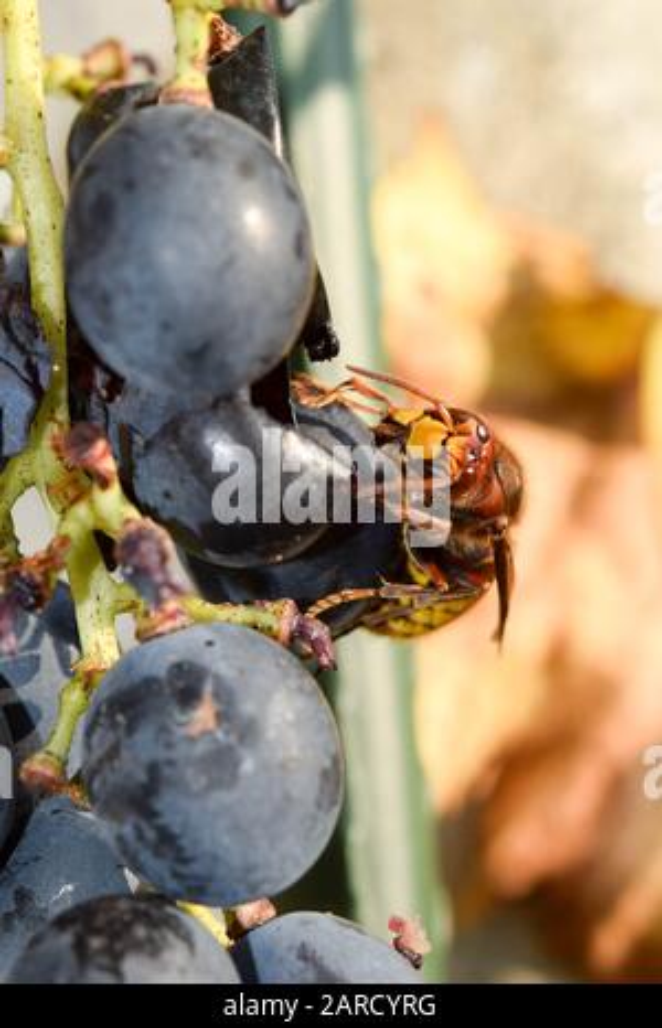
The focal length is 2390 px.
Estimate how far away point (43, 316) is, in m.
0.164
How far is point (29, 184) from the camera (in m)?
0.164
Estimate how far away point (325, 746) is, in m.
0.155
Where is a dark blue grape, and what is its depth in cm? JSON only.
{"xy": [188, 252], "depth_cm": 14.8}
